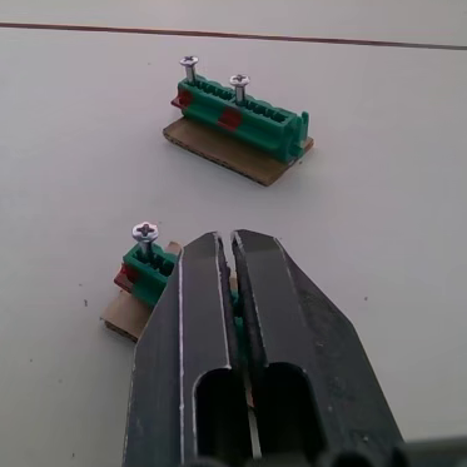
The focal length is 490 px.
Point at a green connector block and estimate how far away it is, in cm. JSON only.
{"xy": [272, 129], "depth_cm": 15.7}
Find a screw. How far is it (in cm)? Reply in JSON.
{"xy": [239, 82], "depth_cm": 16.0}
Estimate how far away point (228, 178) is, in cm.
16.5
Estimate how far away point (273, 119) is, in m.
0.16
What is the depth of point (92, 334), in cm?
12.9
